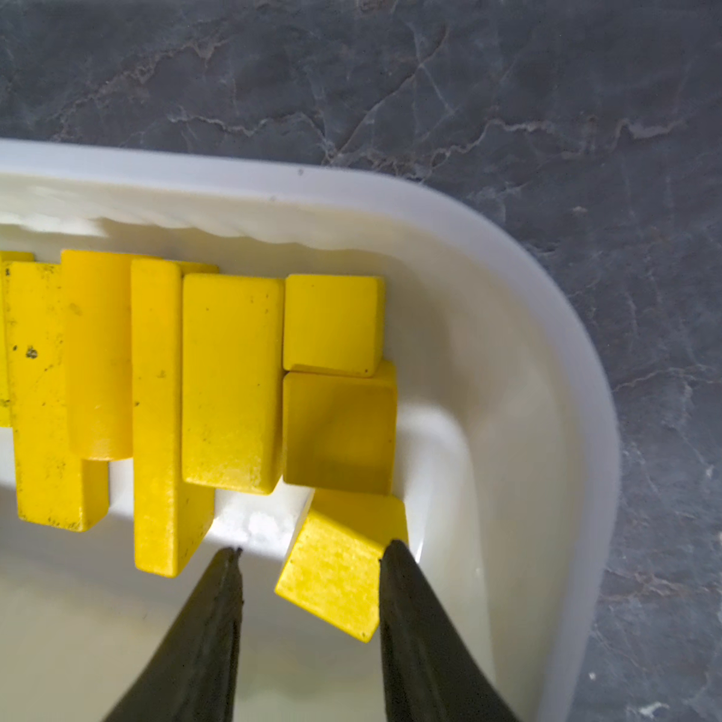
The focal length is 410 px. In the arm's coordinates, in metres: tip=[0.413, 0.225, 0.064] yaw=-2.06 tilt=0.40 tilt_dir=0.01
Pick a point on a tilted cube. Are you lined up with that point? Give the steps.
Tilted cube: pixel (332, 586)
Going straight down, the gripper lands at: (320, 539)
Error right in the picture ≈ 0.004 m
Error up in the picture ≈ -0.012 m
Picture right, in the arm's axes = (cos(yaw), sin(yaw)) = (cos(-2.06), sin(-2.06)) = (-0.470, -0.883)
Picture up, in the arm's axes = (-sin(yaw), cos(yaw)) = (0.883, -0.470)
Move = error right × picture right + error up × picture up = 0.004 × (-0.470, -0.883) + (-0.012) × (0.883, -0.470) = (-0.012, 0.002) m
Goal = tip + move = (0.413, 0.225) + (-0.012, 0.002) = (0.401, 0.227) m
Distance to move = √((-0.012)² + 0.002²) = 0.012 m
Lined up (within 0.02 m)? 0.012 < 0.02, so yes
